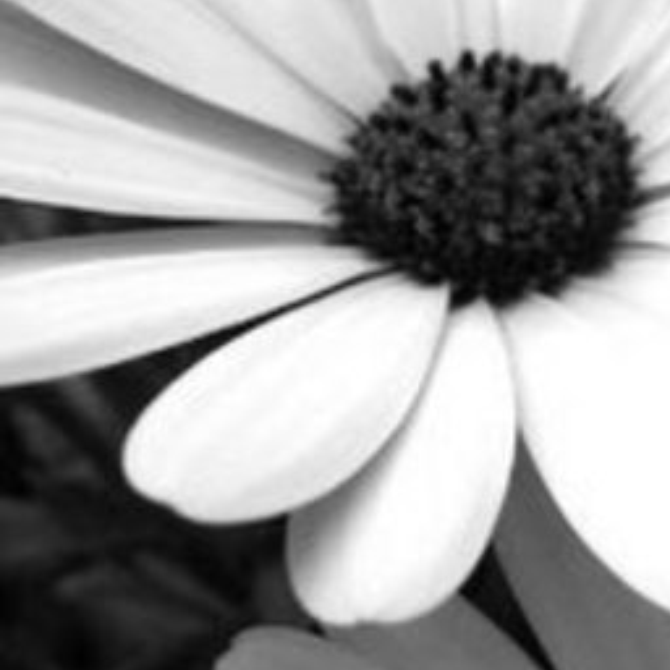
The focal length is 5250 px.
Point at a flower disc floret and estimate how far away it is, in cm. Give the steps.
Position in the image: (488, 179)
Edge pixels: (331, 181), (634, 176)
Size in pixels = sqrt((634 - 331)**2 + (181 - 176)**2) = 303 px
Physical size ~ 1.4 cm
Distance = focal length * physical size / size in pixels = 5250 * 1.4 / 303 = 24.3 cm
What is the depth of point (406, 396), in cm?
22.7
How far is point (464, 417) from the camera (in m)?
0.23
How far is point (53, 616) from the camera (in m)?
0.30
